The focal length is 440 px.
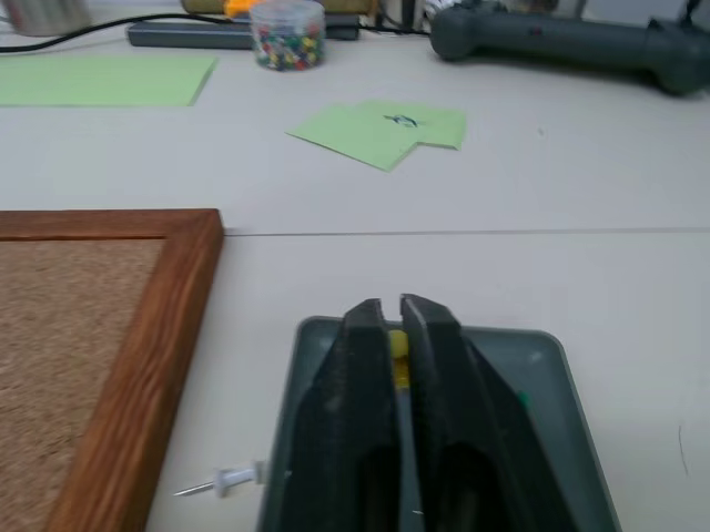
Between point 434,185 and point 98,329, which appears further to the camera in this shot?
point 434,185

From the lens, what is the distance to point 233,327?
162 millimetres

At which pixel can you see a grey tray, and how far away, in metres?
(543, 365), 0.149 metres

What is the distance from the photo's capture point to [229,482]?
0.402 ft

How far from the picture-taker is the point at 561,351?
0.493 ft

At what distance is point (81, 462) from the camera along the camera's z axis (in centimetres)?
11.6

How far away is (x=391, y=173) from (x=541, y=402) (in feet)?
0.491

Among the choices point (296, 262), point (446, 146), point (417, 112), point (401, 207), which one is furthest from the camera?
point (417, 112)

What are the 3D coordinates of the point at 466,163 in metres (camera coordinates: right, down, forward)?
(0.069, -0.061, 0.259)

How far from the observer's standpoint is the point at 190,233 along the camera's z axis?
0.599 ft

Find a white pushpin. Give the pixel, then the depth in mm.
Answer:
(227,479), 123 mm

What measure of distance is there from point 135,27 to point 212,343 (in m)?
0.360

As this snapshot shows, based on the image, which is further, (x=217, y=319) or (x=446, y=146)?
(x=446, y=146)

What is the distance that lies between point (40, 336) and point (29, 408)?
2.8 cm

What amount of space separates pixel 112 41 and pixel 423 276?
39.0 centimetres

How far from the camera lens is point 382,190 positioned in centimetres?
23.7

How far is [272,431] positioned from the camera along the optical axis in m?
0.135

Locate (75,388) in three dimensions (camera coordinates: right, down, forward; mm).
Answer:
(-84, 37, 132)

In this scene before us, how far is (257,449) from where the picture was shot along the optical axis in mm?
130
